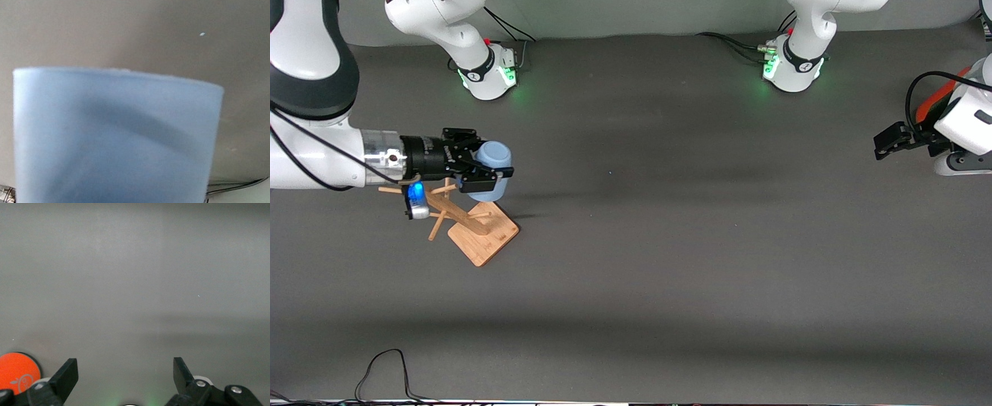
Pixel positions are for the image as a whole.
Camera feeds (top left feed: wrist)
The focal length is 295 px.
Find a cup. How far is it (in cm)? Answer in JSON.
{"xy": [114, 195], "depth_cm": 8.5}
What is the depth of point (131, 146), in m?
0.082
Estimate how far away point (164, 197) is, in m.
0.090
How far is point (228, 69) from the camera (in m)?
0.591
